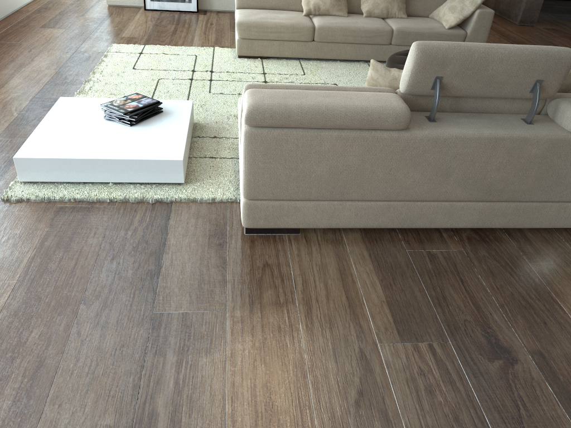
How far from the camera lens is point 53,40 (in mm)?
5112

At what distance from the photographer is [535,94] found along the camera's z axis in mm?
2396

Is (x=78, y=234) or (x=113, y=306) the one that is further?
(x=78, y=234)

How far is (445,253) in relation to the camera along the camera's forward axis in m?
2.50

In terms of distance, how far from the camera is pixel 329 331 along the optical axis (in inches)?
79.0

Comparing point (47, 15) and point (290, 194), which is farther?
point (47, 15)

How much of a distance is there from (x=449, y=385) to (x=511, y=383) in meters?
0.24

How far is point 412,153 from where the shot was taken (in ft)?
7.63

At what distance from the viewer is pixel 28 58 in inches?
181

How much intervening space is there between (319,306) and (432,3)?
14.5 feet

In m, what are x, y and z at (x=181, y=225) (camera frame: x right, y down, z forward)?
(-0.54, 0.06, 2.55)

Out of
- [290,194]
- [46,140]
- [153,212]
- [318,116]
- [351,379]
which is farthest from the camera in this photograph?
[46,140]

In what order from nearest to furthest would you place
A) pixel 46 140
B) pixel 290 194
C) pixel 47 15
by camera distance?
pixel 290 194
pixel 46 140
pixel 47 15

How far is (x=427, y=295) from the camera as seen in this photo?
2230 mm

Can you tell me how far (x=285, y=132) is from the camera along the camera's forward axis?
7.26ft

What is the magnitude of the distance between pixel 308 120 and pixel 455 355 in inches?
45.3

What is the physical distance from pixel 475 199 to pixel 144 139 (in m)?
1.89

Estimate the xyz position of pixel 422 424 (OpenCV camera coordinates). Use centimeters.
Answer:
(47, 72, 168)

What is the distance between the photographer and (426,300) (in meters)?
2.20

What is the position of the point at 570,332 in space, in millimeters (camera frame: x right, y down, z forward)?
(1204, 503, 2091)

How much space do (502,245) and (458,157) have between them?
0.58 m

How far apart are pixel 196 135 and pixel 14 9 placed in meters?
4.20

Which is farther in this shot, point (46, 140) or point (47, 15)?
point (47, 15)
